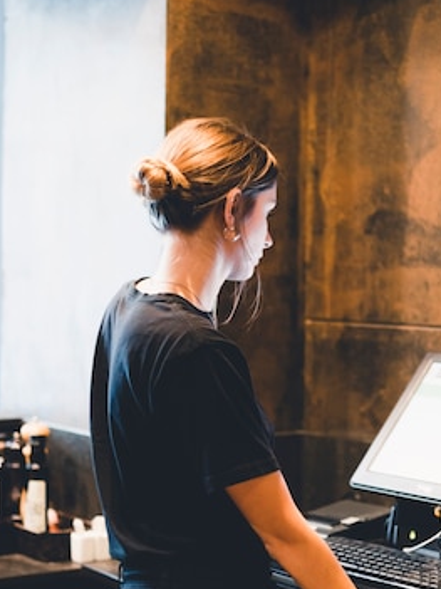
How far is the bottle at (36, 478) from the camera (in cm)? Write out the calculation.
Opposite edges: (35, 434), (34, 533)
True span ≈ 24.4 cm
Apparent span = √((35 - 34)² + (533 - 434)²) = 99 px
Focal length ≈ 1400 px
Distance = focal length × true span / apparent span = 1400 × 24.4 / 99 = 345.1 cm
